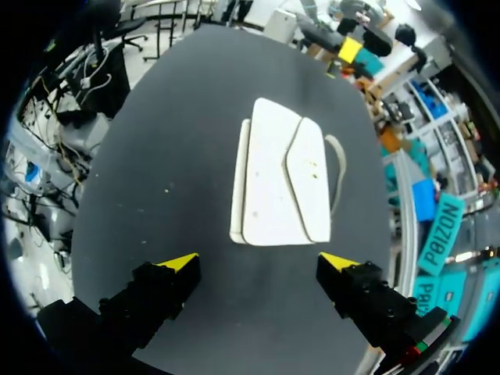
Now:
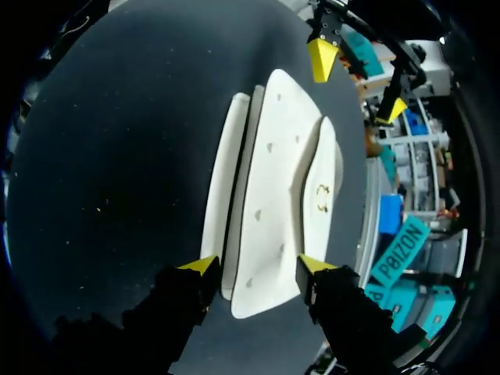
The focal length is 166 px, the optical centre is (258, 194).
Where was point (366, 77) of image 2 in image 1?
[371, 77]
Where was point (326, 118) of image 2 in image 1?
[305, 118]
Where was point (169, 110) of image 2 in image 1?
[205, 136]
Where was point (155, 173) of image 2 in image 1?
[202, 169]
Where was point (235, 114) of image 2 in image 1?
[246, 133]
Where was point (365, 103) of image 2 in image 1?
[381, 103]
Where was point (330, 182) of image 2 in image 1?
[319, 160]
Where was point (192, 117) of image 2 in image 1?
[219, 138]
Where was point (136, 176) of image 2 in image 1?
[190, 172]
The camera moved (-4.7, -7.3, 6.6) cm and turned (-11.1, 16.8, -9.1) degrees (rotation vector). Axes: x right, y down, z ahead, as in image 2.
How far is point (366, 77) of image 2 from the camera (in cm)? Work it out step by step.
In image 1: (371, 77)
Lens distortion: too large to triangulate
Depth ≈ 86.8 cm
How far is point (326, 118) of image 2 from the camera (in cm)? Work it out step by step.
In image 1: (305, 118)
Lens distortion: too large to triangulate
Depth ≈ 16.3 cm
